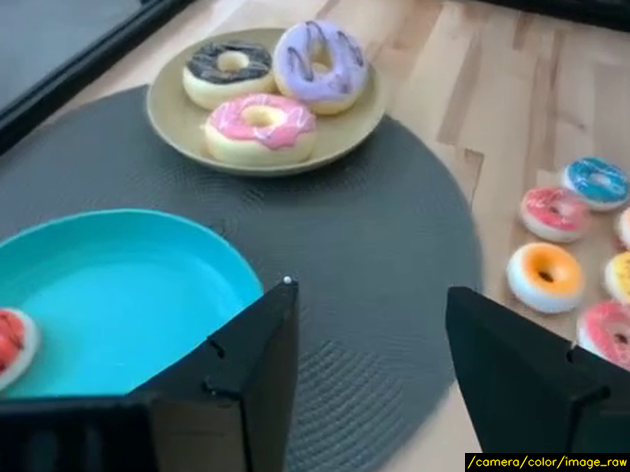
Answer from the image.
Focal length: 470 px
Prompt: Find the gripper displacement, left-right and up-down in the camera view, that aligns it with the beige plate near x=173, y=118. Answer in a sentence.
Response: The sideways and vertical offset from the gripper's axis to the beige plate near x=173, y=118 is 14.7 centimeters to the left and 0.5 centimeters up.

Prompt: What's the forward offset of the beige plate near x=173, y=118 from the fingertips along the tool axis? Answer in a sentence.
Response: For the fingertips to be even with the beige plate near x=173, y=118, the arm must advance 29.5 centimeters.

